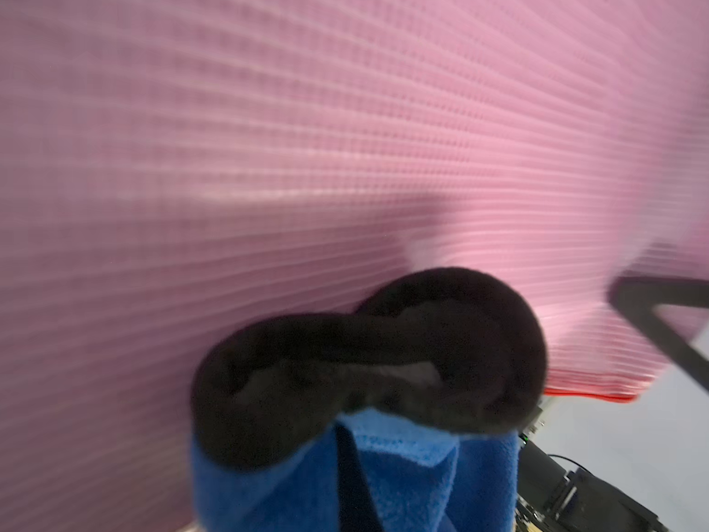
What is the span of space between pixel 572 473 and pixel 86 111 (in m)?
0.582

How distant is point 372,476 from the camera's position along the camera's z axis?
0.107 metres

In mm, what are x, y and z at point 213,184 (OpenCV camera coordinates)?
(-22, -12, 46)

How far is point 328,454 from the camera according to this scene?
0.078m

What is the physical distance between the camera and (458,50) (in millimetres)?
59

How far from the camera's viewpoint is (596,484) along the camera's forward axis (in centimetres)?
42.2

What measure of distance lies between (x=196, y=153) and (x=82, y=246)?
21 mm

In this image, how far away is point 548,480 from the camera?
1.414 ft

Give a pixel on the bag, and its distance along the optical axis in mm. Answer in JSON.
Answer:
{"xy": [230, 157], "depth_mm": 46}

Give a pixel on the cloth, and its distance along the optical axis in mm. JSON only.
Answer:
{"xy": [325, 489], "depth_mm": 68}

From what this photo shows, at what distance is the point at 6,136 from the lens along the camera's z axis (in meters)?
0.034

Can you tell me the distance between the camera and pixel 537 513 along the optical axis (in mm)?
414

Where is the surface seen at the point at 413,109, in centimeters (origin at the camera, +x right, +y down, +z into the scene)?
(1.1, -2.8, 5.9)

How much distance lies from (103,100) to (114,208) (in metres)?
0.013

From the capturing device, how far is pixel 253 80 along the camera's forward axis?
1.70 inches

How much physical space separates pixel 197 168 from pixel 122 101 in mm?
11
